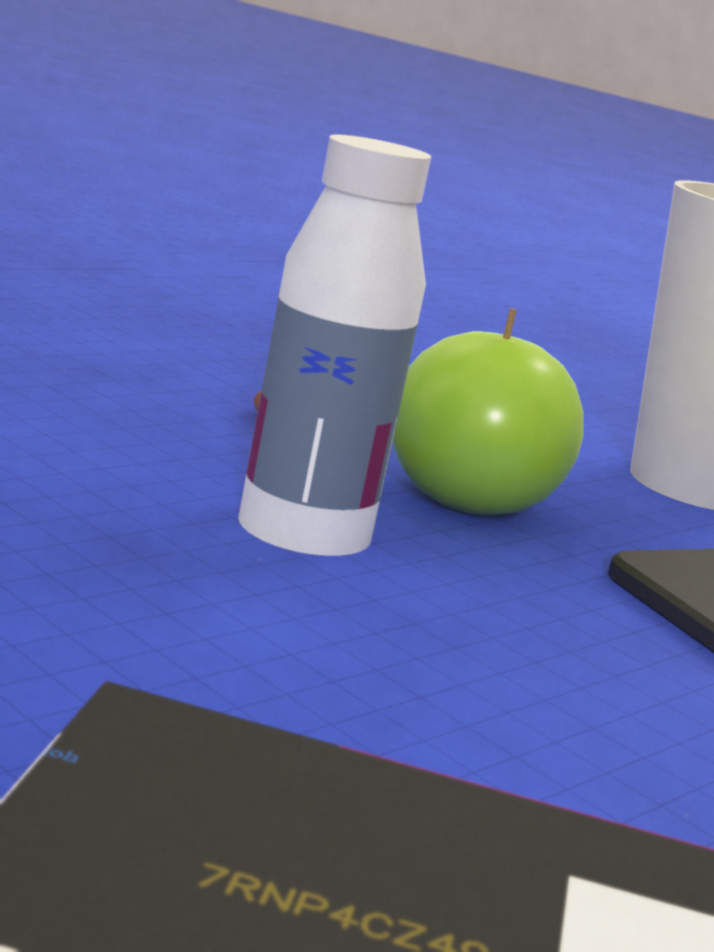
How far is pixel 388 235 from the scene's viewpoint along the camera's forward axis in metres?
0.435

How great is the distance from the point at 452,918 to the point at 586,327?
2.126 feet

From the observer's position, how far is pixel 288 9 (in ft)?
13.319

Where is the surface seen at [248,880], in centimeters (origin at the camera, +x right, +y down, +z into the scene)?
(-1.8, 6.6, 24.6)

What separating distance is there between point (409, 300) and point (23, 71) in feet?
3.940

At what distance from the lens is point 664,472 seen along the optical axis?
586 millimetres

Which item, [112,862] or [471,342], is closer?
[112,862]

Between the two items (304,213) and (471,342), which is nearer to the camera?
(471,342)

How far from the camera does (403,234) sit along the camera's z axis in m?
0.438

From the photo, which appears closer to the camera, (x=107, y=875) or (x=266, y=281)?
(x=107, y=875)

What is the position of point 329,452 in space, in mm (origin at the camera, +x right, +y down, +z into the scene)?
(-8, -7, 449)

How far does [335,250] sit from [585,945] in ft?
0.780

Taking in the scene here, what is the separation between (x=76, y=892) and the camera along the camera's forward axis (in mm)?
235

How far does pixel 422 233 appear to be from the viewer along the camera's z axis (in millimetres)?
1064

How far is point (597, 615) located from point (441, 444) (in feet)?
0.257

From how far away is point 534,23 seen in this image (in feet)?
11.514

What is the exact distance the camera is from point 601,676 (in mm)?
417
